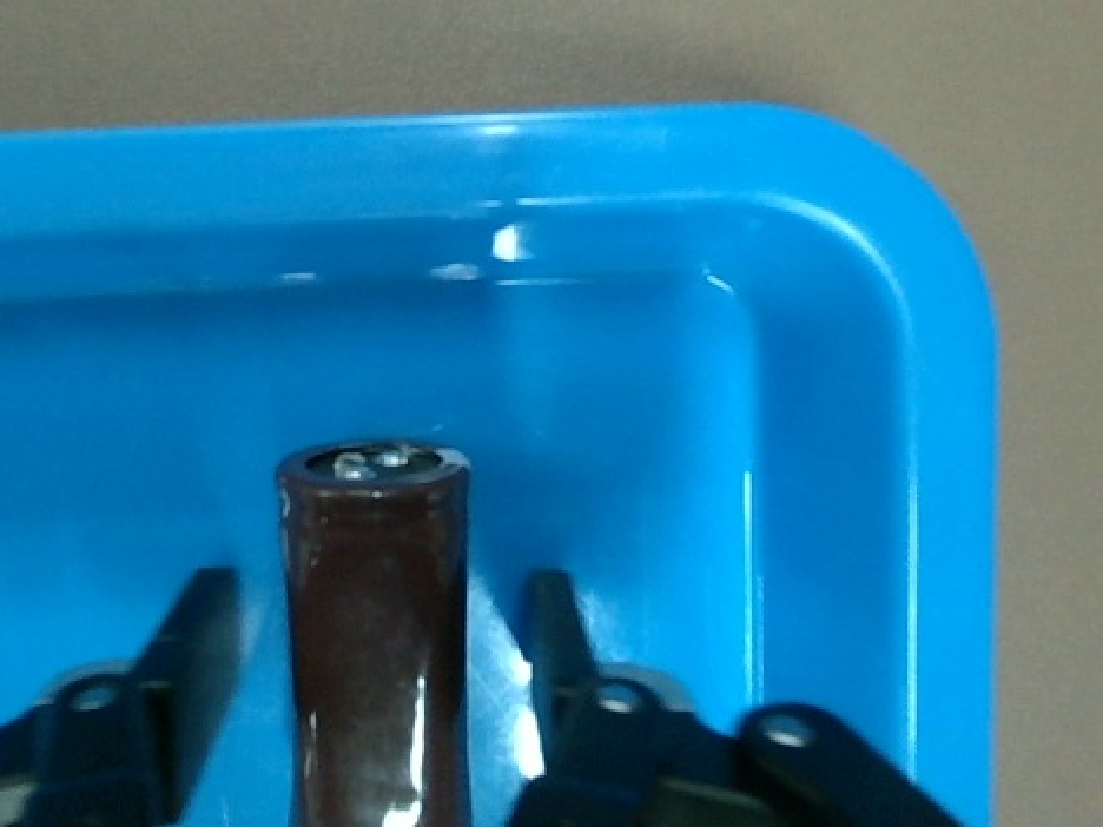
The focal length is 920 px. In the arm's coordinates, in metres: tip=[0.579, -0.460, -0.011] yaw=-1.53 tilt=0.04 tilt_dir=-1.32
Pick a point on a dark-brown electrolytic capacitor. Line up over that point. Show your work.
Dark-brown electrolytic capacitor: at (373, 637)
Where the gripper would land: (379, 649)
Error right in the picture ≈ 0.001 m
Error up in the picture ≈ 0.018 m
Picture right, in the arm's axes = (cos(yaw), sin(yaw)) = (cos(-1.53), sin(-1.53)) = (0.041, -0.999)
Picture up, in the arm's axes = (-sin(yaw), cos(yaw)) = (0.999, 0.041)
Move = error right × picture right + error up × picture up = 0.001 × (0.041, -0.999) + 0.018 × (0.999, 0.041) = (0.018, 0.000) m
New position = tip + move = (0.579, -0.460) + (0.018, 0.000) = (0.597, -0.460) m
Distance to move = √(0.018² + 0.000²) = 0.018 m
Lined up to begin with (within 0.02 m)? 0.018 < 0.02, so yes
